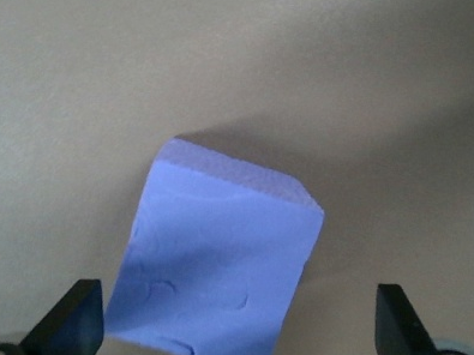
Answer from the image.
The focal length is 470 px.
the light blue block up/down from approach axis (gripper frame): up by 1.3 inches
